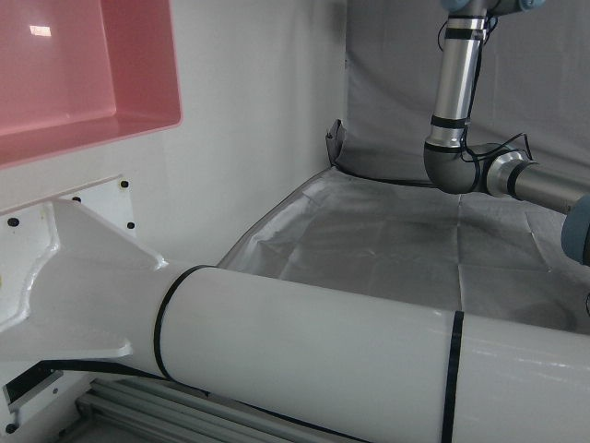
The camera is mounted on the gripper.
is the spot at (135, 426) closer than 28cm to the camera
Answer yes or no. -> No
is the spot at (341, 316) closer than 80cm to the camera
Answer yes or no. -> Yes
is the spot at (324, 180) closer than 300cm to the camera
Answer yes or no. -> Yes
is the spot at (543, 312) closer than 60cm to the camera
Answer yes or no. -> No
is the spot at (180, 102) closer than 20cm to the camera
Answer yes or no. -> No
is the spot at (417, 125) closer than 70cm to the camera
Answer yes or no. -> No
